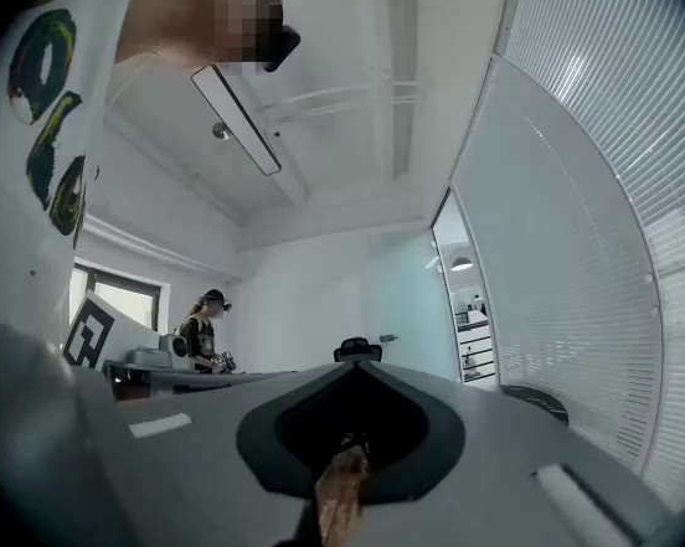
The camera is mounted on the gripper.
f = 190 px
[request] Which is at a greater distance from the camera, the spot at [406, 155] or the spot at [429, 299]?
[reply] The spot at [406, 155]
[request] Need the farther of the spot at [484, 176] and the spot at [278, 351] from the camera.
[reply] The spot at [278, 351]
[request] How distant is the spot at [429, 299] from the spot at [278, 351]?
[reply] 2.23 metres
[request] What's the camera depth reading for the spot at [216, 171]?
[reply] 2.34 metres
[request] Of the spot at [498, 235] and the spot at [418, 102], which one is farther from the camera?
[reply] The spot at [418, 102]
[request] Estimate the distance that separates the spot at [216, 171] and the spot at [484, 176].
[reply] 3.33 metres
